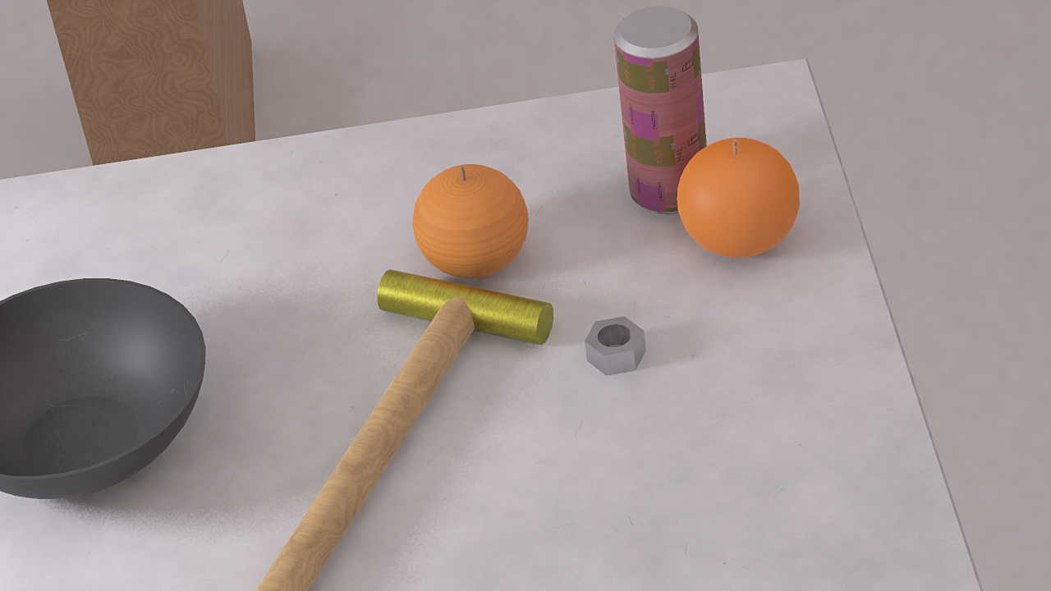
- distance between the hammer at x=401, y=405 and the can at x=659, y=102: 0.26 metres
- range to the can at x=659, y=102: 1.57 metres
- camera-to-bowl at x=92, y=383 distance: 1.56 metres
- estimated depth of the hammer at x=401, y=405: 1.49 metres
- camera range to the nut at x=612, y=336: 1.54 metres
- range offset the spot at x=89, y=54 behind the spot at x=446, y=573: 1.35 metres
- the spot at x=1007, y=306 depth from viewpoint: 2.85 metres
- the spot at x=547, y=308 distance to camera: 1.55 metres
